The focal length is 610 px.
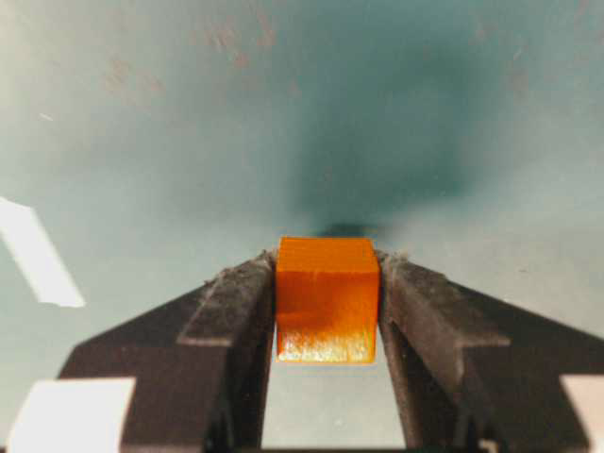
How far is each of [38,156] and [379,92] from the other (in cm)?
8.1

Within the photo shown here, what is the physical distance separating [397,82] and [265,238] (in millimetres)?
48

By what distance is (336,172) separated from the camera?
0.462 ft

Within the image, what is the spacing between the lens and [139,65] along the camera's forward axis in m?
0.135

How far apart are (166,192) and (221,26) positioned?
0.133ft

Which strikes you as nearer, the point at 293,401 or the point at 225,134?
the point at 225,134

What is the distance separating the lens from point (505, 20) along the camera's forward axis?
0.418 feet

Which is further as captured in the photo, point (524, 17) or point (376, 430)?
point (376, 430)

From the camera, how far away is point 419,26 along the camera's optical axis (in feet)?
0.414

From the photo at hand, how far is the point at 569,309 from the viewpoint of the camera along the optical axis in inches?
6.01

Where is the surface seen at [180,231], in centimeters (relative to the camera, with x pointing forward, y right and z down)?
(15.0, -2.9, -0.1)

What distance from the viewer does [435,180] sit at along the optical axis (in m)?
0.140

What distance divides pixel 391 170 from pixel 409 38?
0.095 ft

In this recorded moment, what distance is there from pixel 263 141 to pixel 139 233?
0.128 feet

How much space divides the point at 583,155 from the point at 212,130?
0.276ft

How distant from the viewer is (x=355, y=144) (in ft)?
0.451

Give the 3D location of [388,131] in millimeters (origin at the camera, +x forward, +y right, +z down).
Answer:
(136, 20, -23)

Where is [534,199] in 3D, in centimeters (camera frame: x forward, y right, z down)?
(14.3, 5.5, -0.8)

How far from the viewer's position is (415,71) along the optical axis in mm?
130

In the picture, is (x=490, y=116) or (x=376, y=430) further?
(x=376, y=430)

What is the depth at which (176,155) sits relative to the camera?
0.143 m
